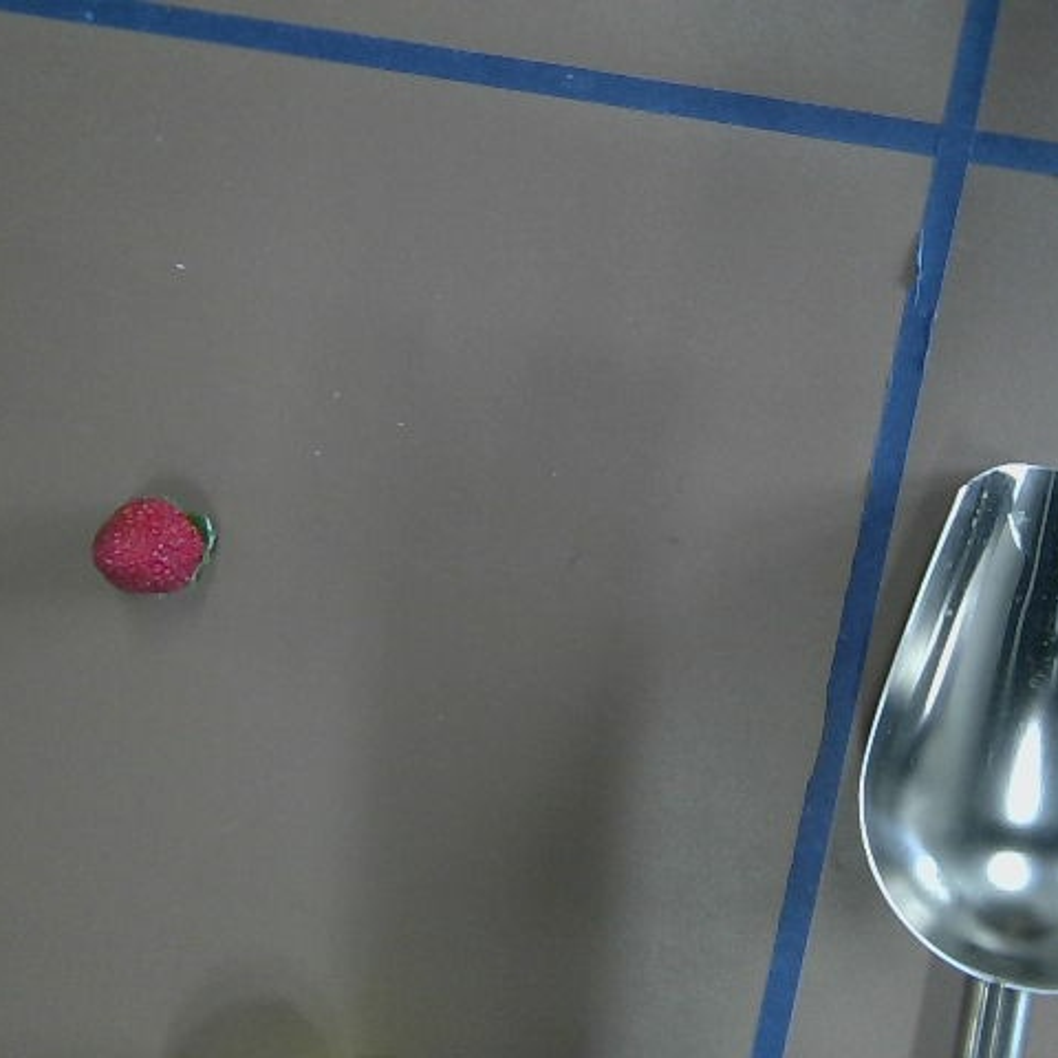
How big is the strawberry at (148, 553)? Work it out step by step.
Physical span ≈ 3.0 cm
Endpoints: (133, 591), (171, 502)
Apparent span = sqrt((171 - 133)^2 + (591 - 502)^2) = 97 px
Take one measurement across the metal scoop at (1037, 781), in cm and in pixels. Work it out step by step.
Physical span ≈ 14.9 cm
Endpoints: (1037, 468), (1037, 990)
Apparent span = 990 - 468 = 522 px
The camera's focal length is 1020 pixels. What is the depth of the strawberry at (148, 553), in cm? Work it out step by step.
Distance from the camera = focal length * physical span / apparent span = 1020 * 3.0 / 97 = 31.5 cm
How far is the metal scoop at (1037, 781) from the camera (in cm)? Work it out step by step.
Distance from the camera = focal length * physical span / apparent span = 1020 * 14.9 / 522 = 29.1 cm
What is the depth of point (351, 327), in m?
0.334
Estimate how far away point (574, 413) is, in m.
0.328
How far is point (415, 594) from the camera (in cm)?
33.5
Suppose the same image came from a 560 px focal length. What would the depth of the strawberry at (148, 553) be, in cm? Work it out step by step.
Distance from the camera = focal length * physical span / apparent span = 560 * 3.0 / 97 = 17.3 cm
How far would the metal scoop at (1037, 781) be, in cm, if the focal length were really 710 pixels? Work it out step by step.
Distance from the camera = focal length * physical span / apparent span = 710 * 14.9 / 522 = 20.3 cm
